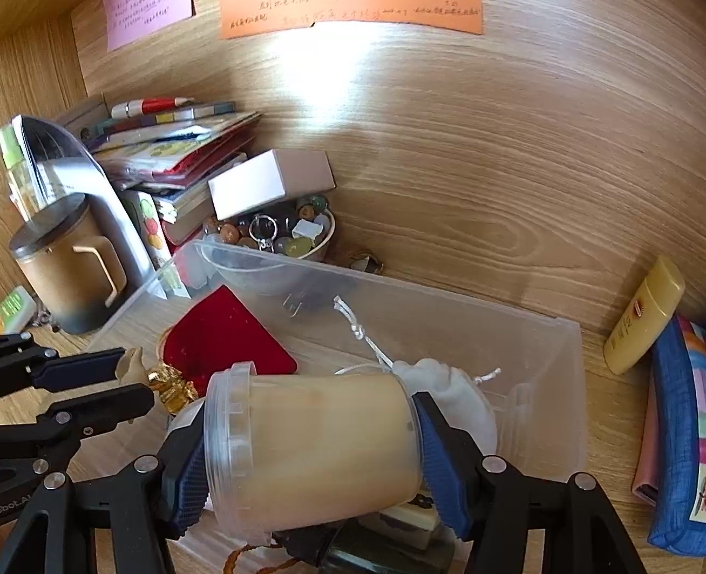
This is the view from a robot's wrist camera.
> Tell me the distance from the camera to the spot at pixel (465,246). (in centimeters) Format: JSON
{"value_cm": 26.7}
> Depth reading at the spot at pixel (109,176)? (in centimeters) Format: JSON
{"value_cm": 20.4}
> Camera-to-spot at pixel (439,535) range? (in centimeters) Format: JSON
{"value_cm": 10.8}
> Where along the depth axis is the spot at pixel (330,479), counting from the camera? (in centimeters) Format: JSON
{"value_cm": 8.9}
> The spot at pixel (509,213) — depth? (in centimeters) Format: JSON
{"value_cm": 23.4}
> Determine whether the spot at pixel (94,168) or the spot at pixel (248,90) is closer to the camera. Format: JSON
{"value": "spot at pixel (94,168)"}
